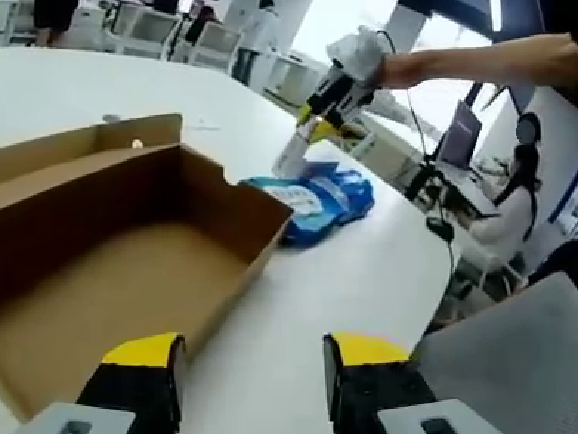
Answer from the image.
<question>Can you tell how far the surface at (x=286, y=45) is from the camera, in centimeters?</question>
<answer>It's about 537.3 centimeters away.</answer>
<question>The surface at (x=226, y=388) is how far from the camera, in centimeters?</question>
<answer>Around 22.5 centimeters.</answer>
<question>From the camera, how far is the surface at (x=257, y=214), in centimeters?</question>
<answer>The surface at (x=257, y=214) sits about 32.8 centimeters away.</answer>
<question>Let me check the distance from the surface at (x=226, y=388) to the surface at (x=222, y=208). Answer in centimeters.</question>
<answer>roughly 19.2 centimeters</answer>
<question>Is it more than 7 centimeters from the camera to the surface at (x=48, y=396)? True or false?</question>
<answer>True</answer>
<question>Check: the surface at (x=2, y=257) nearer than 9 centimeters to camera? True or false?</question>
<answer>False</answer>
